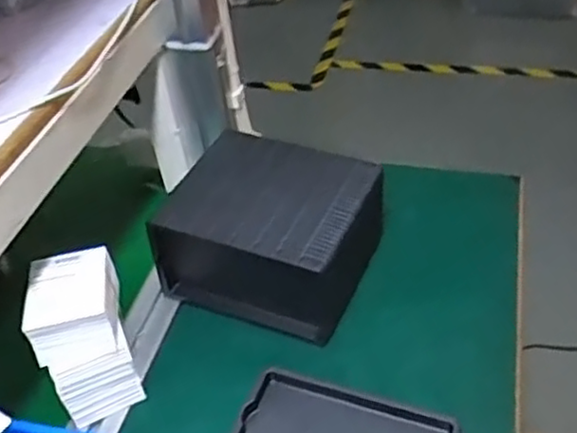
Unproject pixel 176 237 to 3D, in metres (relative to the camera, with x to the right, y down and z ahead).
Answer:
(-0.095, 0.018, 0.582)

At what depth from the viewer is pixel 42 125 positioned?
453 mm

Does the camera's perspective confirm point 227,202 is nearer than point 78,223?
Yes

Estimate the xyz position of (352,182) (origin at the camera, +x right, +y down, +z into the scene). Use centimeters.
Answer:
(5.4, -2.9, 58.1)

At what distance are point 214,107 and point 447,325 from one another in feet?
0.986

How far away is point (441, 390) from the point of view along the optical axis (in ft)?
1.823

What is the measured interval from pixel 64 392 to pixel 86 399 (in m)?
0.021

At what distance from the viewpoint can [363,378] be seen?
0.555m

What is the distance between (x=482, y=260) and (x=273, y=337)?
0.214m

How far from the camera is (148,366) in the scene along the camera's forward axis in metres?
0.572

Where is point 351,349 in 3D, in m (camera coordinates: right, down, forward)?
(0.053, 0.112, 0.576)

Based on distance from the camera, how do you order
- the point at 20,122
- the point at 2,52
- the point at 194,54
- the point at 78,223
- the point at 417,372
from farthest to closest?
the point at 78,223 > the point at 194,54 > the point at 417,372 > the point at 2,52 > the point at 20,122

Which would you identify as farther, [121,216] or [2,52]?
[121,216]

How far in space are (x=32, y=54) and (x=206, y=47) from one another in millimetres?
162

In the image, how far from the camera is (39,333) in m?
0.472

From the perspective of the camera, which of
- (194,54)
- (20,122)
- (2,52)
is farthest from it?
(194,54)

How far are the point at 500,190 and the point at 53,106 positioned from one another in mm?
437

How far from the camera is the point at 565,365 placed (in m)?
1.644

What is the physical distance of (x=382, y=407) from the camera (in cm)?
51.8

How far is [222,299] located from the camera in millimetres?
613

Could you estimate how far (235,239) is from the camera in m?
0.543

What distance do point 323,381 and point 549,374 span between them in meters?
1.320

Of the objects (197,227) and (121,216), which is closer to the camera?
(197,227)
